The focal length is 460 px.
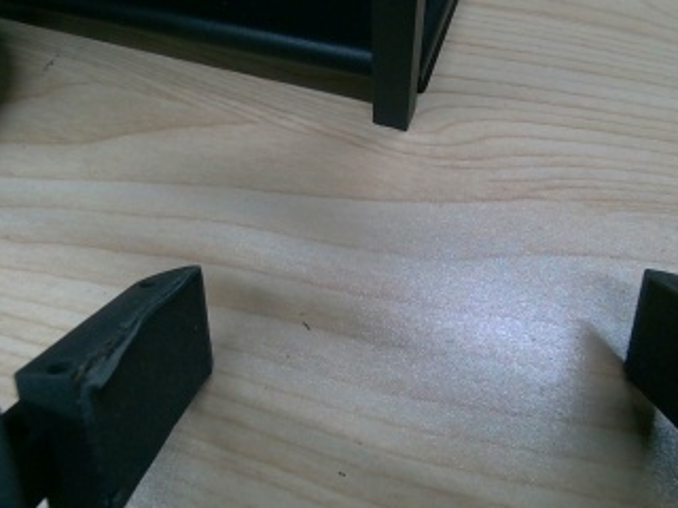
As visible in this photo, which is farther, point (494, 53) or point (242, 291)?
point (494, 53)

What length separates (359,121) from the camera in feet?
0.25

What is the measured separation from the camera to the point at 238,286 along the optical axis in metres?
0.06

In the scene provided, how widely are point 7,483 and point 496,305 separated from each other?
5.2cm

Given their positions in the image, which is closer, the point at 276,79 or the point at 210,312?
the point at 210,312

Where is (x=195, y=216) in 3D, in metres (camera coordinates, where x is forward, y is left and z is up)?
(0.070, 0.021, 0.005)

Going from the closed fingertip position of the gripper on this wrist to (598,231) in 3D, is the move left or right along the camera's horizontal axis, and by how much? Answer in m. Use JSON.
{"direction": "right", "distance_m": 0.020}

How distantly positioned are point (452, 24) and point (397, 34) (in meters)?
0.04

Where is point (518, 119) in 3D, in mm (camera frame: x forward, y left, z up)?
(76, -31, 23)

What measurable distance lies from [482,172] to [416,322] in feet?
0.09

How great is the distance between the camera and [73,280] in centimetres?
6.6

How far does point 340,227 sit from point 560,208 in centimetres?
3.4

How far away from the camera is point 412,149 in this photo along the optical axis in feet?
0.24

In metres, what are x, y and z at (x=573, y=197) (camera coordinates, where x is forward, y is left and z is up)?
(0.068, -0.036, 0.009)

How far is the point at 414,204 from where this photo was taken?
0.227 feet

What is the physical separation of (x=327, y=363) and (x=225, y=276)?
0.062 feet

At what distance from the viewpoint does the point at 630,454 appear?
51 millimetres

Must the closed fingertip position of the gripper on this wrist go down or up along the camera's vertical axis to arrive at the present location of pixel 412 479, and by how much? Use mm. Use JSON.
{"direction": "down", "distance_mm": 19}

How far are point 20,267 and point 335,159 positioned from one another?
0.05 m

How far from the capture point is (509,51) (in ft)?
0.28

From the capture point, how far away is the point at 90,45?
90 mm

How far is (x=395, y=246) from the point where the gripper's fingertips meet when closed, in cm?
4.7

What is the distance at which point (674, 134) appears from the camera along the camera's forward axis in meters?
0.07

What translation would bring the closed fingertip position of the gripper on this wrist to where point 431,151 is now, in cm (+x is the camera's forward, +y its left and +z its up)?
(-3.7, 0.3, 2.3)
